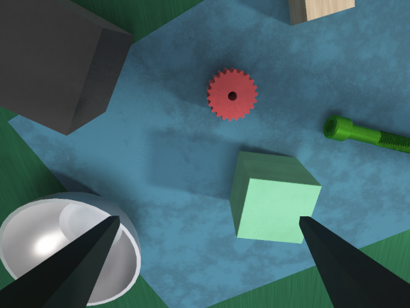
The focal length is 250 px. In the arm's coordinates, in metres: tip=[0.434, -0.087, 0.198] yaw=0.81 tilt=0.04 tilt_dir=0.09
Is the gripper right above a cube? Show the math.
Cube: at (58, 61)
Where the gripper would land: (204, 132)
Error right in the image ≈ -0.072 m
Error up in the image ≈ 0.055 m
Image right, in the arm's axes = (cos(yaw), sin(yaw)) = (cos(0.81), sin(0.81)) = (0.689, 0.724)
Image up, in the arm's axes = (-sin(yaw), cos(yaw)) = (-0.724, 0.689)
Move = error right × image right + error up × image up = -0.072 × (0.689, 0.724) + 0.055 × (-0.724, 0.689) = (-0.089, -0.014) m
New position = tip + move = (0.434, -0.087) + (-0.089, -0.014) = (0.345, -0.101) m
Length of the move = √((-0.089)² + (-0.014)²) = 0.090 m
Lined up (within 0.02 m)? 0.090 ≥ 0.02, so no
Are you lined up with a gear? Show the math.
Gear: at (236, 100)
Where the gripper would land: (204, 132)
Error right in the image ≈ 0.021 m
Error up in the image ≈ 0.028 m
Image right, in the arm's axes = (cos(yaw), sin(yaw)) = (cos(0.81), sin(0.81)) = (0.689, 0.724)
Image up, in the arm's axes = (-sin(yaw), cos(yaw)) = (-0.724, 0.689)
Move = error right × image right + error up × image up = 0.021 × (0.689, 0.724) + 0.028 × (-0.724, 0.689) = (-0.006, 0.034) m
New position = tip + move = (0.434, -0.087) + (-0.006, 0.034) = (0.428, -0.053) m
Length of the move = √((-0.006)² + 0.034²) = 0.035 m
Lined up (within 0.02 m)? 0.035 ≥ 0.02, so no
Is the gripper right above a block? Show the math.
Block: at (271, 197)
Where the gripper would land: (204, 132)
Error right in the image ≈ 0.044 m
Error up in the image ≈ -0.031 m
Image right, in the arm's axes = (cos(yaw), sin(yaw)) = (cos(0.81), sin(0.81)) = (0.689, 0.724)
Image up, in the arm's axes = (-sin(yaw), cos(yaw)) = (-0.724, 0.689)
Move = error right × image right + error up × image up = 0.044 × (0.689, 0.724) + (-0.031) × (-0.724, 0.689) = (0.053, 0.010) m
New position = tip + move = (0.434, -0.087) + (0.053, 0.010) = (0.487, -0.077) m
Length of the move = √(0.053² + 0.010²) = 0.054 m
Lined up (within 0.02 m)? 0.054 ≥ 0.02, so no
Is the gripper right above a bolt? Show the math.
Bolt: at (363, 134)
Where the gripper would land: (204, 132)
Error right in the image ≈ 0.118 m
Error up in the image ≈ 0.001 m
Image right, in the arm's axes = (cos(yaw), sin(yaw)) = (cos(0.81), sin(0.81)) = (0.689, 0.724)
Image up, in the arm's axes = (-sin(yaw), cos(yaw)) = (-0.724, 0.689)
Move = error right × image right + error up × image up = 0.118 × (0.689, 0.724) + 0.001 × (-0.724, 0.689) = (0.081, 0.086) m
New position = tip + move = (0.434, -0.087) + (0.081, 0.086) = (0.515, -0.001) m
Length of the move = √(0.081² + 0.086²) = 0.118 m
Lined up (within 0.02 m)? 0.118 ≥ 0.02, so no
